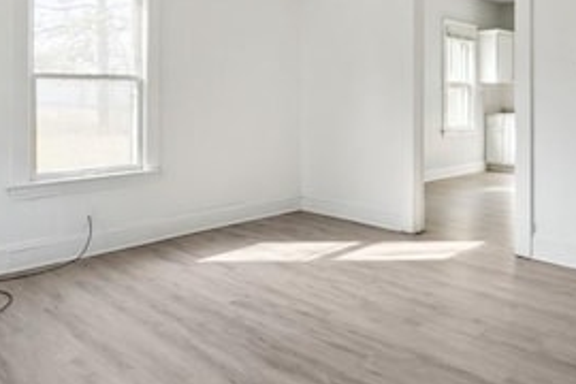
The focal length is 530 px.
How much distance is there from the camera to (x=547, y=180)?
397 centimetres

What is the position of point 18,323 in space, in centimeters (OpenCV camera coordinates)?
(-146, 67, 304)

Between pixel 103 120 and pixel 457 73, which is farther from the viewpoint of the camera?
pixel 457 73

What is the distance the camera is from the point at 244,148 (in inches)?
202

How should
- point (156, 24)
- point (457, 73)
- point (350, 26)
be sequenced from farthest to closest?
point (457, 73) → point (350, 26) → point (156, 24)

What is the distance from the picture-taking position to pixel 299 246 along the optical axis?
4492 millimetres

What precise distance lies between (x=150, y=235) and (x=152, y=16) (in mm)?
1822

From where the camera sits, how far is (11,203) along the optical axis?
3.69 metres

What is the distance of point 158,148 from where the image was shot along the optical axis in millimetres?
4440

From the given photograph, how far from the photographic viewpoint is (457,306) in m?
3.31

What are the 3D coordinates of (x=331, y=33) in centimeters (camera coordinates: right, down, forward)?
(44, -164, 518)

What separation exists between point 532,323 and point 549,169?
137cm

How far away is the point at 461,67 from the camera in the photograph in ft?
25.8

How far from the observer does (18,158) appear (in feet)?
11.9

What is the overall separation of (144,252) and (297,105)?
2260 mm

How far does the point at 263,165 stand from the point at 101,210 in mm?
1721

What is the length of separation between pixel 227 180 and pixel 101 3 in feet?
6.41

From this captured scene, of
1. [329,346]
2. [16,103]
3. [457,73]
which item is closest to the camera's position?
[329,346]

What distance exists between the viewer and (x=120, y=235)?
4.33m

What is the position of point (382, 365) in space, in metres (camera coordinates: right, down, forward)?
(0.43, 0.76, 2.63)

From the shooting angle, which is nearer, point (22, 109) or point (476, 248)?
point (22, 109)

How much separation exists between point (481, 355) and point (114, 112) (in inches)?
121
